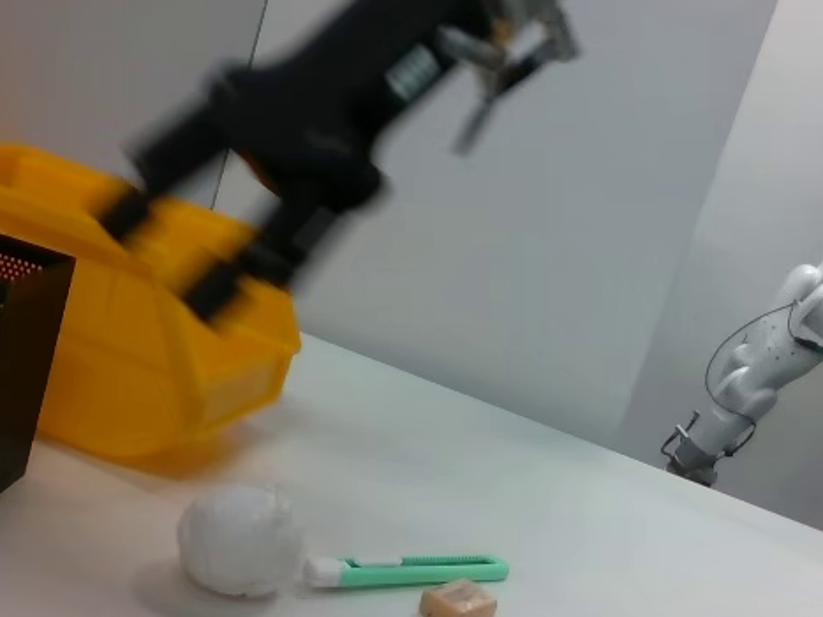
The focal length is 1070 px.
**Question:** Would you mind estimating how wide the paper ball at [238, 533] is? Round it. Write numbers in words.
**Answer:** five centimetres

**Question:** What depth would a depth sensor at the camera report for the paper ball at [238, 533]? Round it. Write numbers in words.
**Answer:** forty-four centimetres

